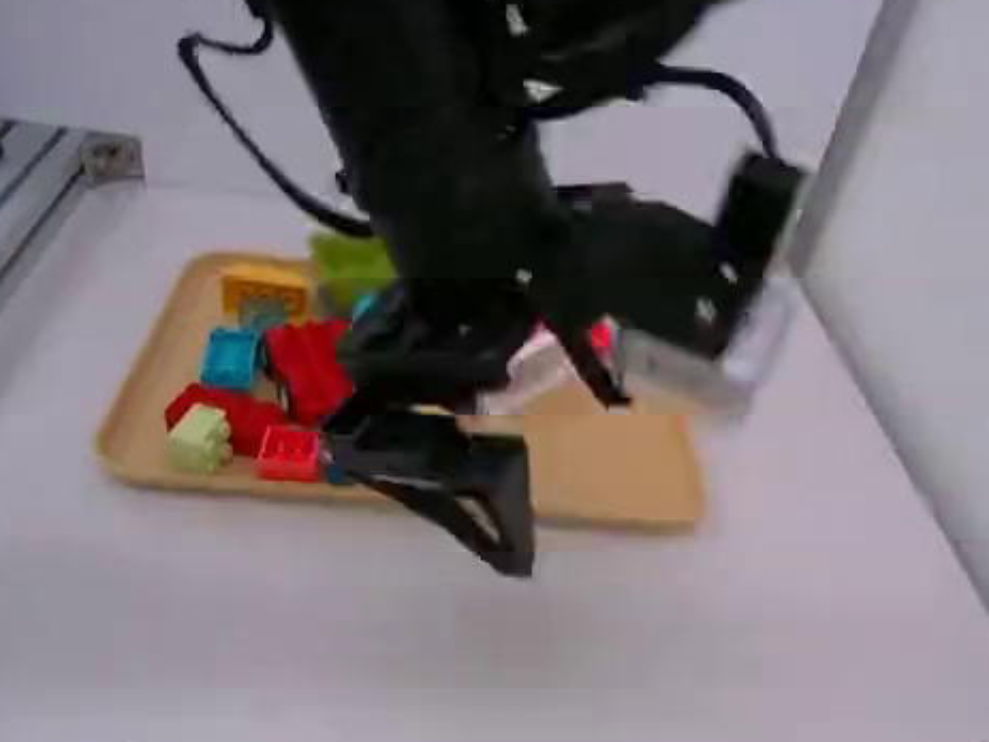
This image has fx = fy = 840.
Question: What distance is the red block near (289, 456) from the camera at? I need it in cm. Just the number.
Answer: 49.2

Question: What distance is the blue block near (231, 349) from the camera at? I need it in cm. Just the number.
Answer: 55.6

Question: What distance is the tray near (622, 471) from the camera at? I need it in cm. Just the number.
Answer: 57.5

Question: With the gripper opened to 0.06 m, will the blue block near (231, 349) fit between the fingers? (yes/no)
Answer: yes

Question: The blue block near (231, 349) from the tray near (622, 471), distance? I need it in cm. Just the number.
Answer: 27.4

